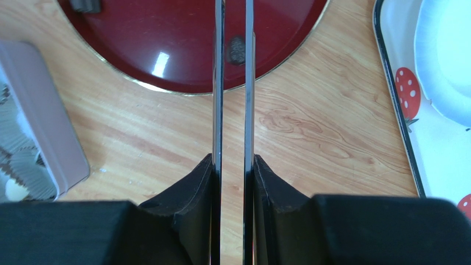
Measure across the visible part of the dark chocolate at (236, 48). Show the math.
Real size ≈ 3.1 cm
Endpoints: (236, 36), (236, 64)
Size in the image = 64 − 36 = 28 px
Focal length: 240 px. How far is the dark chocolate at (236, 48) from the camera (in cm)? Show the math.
Distance from the camera = focal length × real size / size in the image = 240 × 3.1 / 28 = 26.6 cm
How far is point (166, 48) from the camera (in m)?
0.272
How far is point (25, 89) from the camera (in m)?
0.240
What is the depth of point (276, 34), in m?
0.272
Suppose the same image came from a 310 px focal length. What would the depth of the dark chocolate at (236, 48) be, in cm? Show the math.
Distance from the camera = focal length × real size / size in the image = 310 × 3.1 / 28 = 34.3 cm
